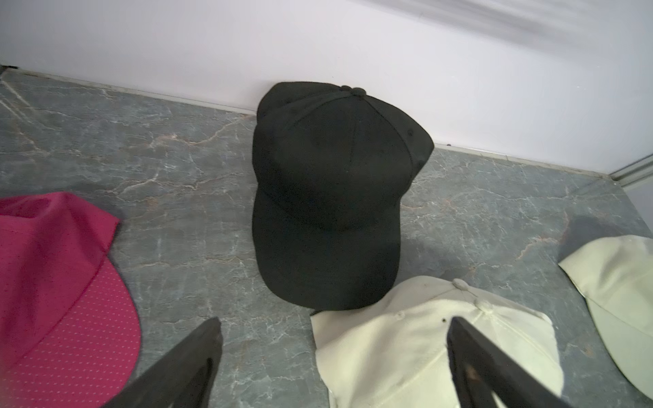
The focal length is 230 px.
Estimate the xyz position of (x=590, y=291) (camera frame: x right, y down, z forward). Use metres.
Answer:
(0.393, 0.128, 0.343)

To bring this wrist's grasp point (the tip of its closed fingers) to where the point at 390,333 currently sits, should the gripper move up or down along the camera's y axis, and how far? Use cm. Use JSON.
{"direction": "down", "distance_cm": 4.9}

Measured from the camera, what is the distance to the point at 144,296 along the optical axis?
22.8cm

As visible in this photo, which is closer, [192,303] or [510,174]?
[192,303]

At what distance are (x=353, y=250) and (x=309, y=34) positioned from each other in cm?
26.9

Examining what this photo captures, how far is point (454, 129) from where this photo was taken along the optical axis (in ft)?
1.41

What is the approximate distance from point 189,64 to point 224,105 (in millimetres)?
65

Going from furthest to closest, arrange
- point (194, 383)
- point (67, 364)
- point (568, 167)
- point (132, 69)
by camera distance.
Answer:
point (568, 167), point (132, 69), point (67, 364), point (194, 383)

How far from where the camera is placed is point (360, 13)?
29.0 centimetres

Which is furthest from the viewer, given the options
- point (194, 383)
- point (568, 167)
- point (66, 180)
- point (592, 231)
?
point (568, 167)

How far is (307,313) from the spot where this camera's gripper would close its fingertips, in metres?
0.18

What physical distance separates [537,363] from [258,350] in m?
0.24

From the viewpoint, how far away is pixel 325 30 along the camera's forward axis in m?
0.30

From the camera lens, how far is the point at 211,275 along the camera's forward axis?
0.815ft

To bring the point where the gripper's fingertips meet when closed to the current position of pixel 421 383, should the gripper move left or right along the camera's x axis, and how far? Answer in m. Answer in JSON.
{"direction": "right", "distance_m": 0.065}

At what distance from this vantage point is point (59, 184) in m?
0.25

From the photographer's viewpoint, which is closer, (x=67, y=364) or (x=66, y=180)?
(x=67, y=364)

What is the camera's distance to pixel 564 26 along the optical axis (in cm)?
30.7

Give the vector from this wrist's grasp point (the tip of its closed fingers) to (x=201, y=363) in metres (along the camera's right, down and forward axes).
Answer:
(-0.048, 0.007, -0.010)

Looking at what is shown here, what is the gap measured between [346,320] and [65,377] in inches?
9.36

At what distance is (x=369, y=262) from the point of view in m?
0.27

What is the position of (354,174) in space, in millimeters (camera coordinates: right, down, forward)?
(25, -24, 220)

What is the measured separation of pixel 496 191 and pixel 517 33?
223 mm

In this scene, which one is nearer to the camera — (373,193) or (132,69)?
(373,193)

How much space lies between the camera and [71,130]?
0.28 m

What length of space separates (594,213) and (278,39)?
0.64m

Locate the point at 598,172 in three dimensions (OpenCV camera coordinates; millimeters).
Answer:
(612, -60, 519)
